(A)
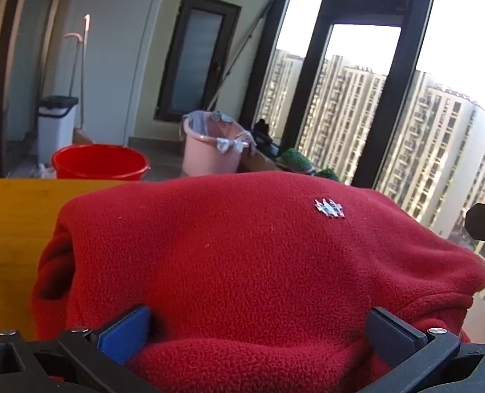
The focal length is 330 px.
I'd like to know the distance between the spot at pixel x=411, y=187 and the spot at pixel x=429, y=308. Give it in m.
1.29
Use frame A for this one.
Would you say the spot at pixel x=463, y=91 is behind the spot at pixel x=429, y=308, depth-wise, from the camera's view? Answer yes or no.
Yes.
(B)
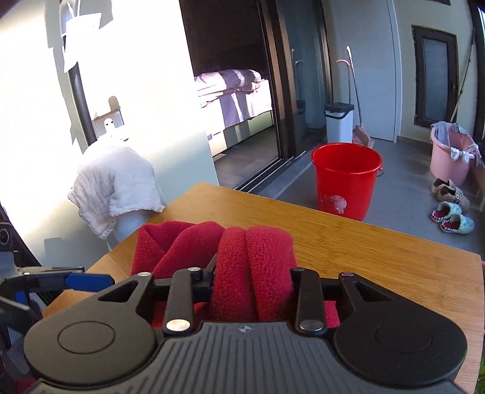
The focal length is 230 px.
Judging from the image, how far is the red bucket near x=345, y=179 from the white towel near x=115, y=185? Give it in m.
0.87
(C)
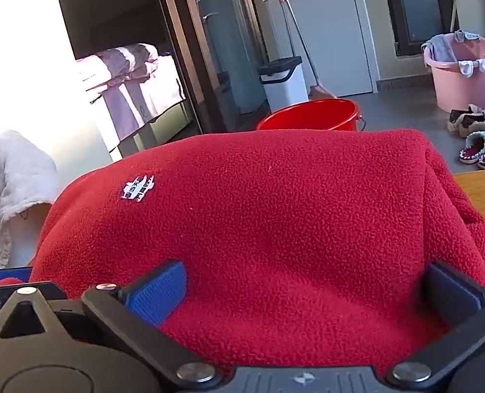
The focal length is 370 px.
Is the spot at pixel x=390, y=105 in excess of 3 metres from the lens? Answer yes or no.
No.
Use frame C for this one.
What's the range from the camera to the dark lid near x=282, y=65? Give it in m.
1.88
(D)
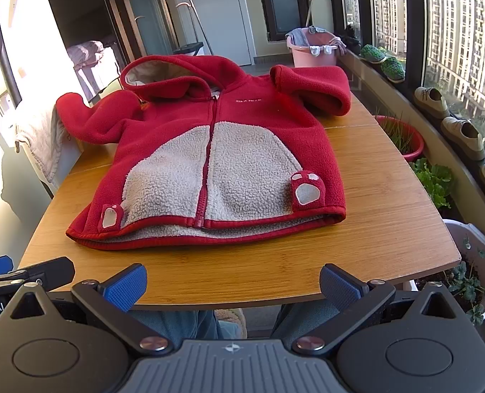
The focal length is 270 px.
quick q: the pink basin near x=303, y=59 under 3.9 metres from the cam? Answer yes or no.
Yes.
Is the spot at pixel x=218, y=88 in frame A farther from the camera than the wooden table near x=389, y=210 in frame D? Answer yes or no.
Yes.
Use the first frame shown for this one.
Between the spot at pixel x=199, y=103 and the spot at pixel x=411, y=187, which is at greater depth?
spot at pixel x=199, y=103
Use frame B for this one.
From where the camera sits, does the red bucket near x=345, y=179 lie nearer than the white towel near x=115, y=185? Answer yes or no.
No.
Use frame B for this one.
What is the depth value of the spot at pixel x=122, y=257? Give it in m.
0.36
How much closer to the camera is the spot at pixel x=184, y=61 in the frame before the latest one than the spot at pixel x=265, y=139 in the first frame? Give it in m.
0.68
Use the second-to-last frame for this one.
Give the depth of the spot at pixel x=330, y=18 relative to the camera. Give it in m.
2.15
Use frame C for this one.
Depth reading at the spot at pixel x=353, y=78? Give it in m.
2.32
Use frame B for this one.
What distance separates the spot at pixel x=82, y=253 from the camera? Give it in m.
0.57
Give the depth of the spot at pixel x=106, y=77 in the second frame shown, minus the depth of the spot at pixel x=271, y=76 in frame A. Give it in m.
-1.91
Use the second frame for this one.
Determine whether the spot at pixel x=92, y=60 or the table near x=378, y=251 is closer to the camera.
table near x=378, y=251
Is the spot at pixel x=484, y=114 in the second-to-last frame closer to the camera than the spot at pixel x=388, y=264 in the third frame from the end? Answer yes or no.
No.
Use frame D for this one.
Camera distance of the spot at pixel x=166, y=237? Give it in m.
0.27
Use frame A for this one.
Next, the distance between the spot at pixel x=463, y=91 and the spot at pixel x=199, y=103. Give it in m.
1.91
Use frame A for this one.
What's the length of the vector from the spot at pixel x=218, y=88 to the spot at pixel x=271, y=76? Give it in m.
0.41
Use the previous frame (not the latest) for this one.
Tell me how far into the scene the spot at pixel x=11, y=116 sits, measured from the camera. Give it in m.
0.65
